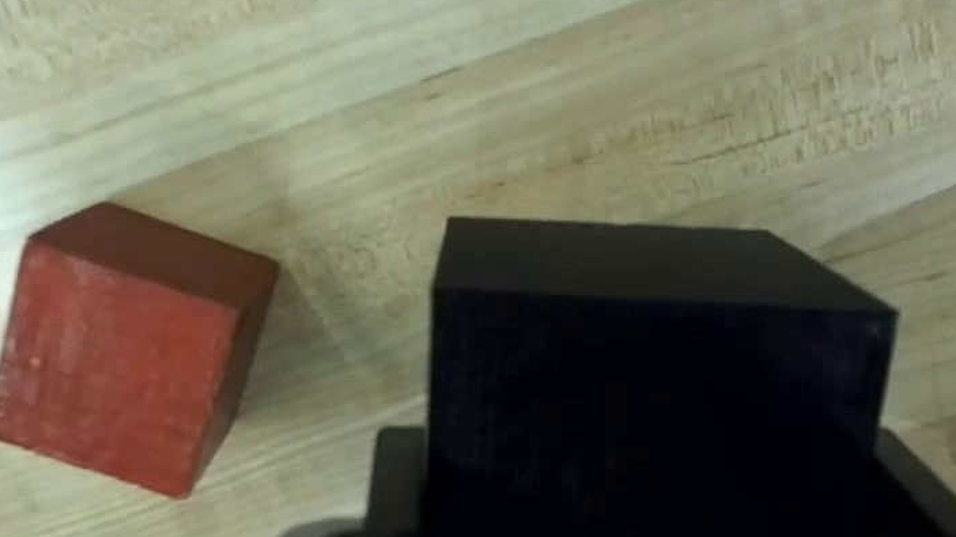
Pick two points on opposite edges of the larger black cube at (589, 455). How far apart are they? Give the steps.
Real size ~ 6.3 cm
Edge pixels: (428, 444), (861, 474)
Size in pixels = sqrt((861 - 428)**2 + (474 - 444)**2) = 434 px
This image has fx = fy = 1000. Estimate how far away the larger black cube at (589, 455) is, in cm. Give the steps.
Depth = focal length * real size / size in pixels = 1000 * 6.3 / 434 = 14.5 cm
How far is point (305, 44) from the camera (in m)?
0.25
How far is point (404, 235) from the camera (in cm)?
26.5
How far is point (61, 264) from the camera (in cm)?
22.0
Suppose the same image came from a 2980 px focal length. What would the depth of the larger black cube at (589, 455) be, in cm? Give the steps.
Depth = focal length * real size / size in pixels = 2980 * 6.3 / 434 = 43.3 cm
